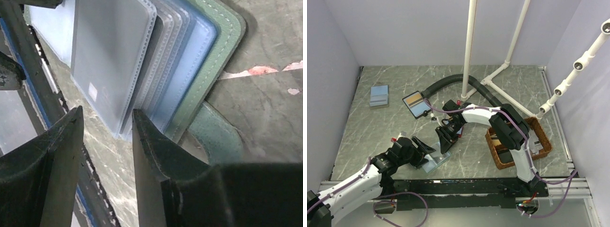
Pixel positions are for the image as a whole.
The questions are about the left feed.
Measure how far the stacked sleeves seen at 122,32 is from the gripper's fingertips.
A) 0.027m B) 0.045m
B
